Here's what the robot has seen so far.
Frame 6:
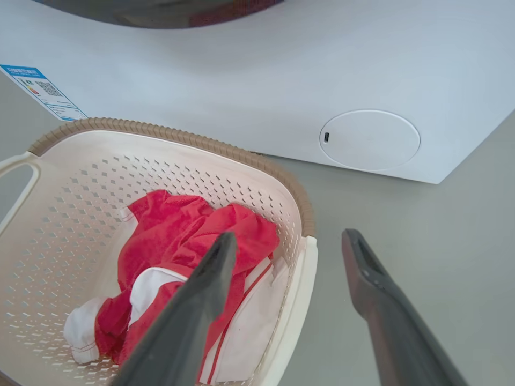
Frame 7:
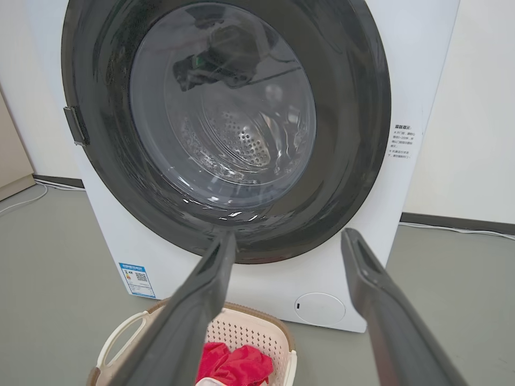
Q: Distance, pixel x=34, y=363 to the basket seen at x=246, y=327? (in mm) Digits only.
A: 472
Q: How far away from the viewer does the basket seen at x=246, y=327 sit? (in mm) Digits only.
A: 512
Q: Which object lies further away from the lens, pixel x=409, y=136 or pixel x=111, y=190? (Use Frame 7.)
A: pixel x=111, y=190
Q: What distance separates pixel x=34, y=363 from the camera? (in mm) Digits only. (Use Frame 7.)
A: 582
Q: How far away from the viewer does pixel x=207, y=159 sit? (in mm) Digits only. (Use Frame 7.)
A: 498
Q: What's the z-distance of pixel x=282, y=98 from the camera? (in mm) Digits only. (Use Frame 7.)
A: 407
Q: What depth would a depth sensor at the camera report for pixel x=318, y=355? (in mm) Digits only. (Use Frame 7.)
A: 552
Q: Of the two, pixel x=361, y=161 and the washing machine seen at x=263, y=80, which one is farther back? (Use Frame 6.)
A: pixel x=361, y=161
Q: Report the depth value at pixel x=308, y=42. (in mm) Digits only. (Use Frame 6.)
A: 204
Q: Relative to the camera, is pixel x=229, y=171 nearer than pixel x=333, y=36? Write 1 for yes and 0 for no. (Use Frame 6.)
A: 0
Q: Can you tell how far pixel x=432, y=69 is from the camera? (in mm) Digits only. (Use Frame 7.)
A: 312
